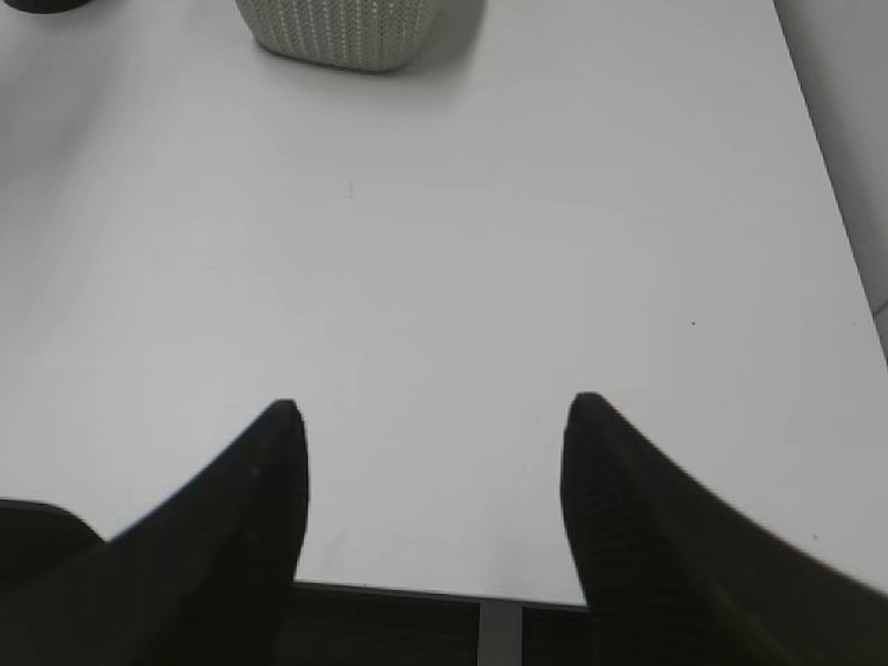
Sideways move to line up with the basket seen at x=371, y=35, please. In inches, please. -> 1.5 inches left
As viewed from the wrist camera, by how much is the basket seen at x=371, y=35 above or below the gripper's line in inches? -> 2.0 inches up
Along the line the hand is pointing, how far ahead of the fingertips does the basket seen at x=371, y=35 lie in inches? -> approx. 15.0 inches
